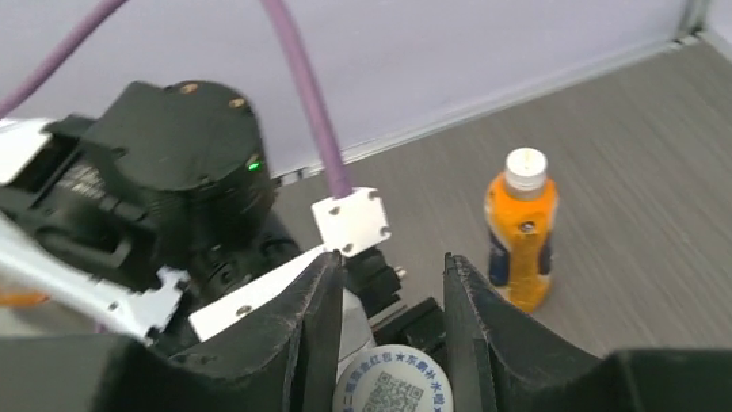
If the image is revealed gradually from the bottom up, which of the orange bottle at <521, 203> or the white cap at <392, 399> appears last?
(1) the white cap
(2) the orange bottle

2

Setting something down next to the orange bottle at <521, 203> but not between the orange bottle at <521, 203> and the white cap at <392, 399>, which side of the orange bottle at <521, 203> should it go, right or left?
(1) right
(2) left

1

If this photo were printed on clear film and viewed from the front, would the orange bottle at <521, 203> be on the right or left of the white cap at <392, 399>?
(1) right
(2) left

1

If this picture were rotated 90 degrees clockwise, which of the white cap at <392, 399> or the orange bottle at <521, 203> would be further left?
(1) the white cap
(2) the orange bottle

1

